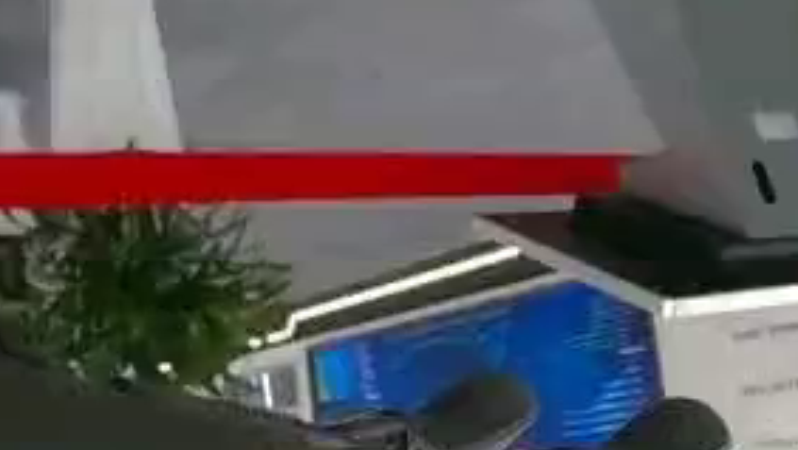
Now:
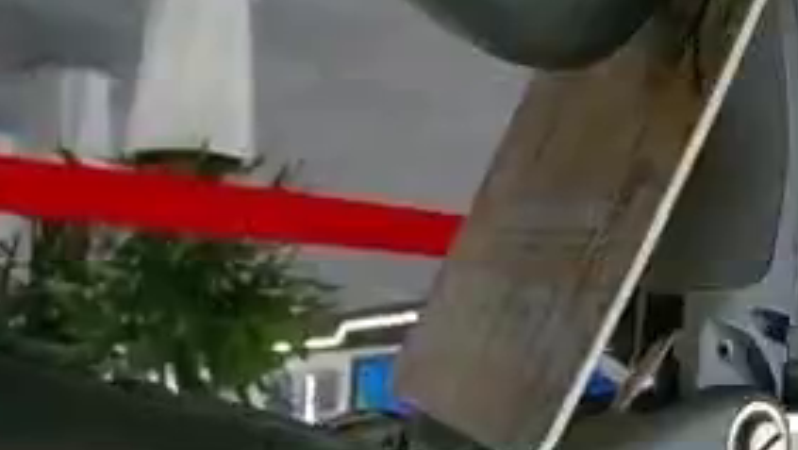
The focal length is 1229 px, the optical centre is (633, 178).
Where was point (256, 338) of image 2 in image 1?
[214, 329]
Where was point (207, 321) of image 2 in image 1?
[162, 320]
